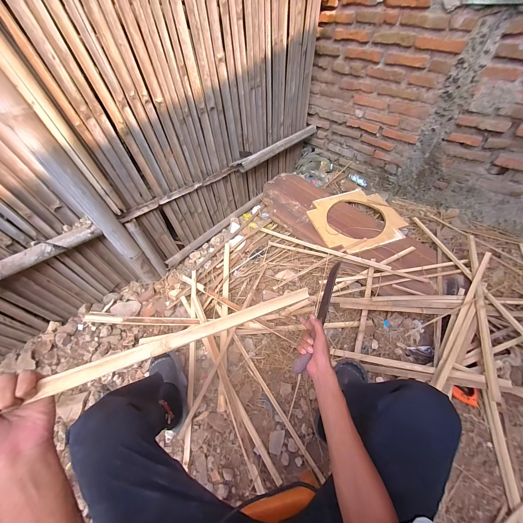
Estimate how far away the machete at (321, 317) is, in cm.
64.7
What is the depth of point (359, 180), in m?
1.58
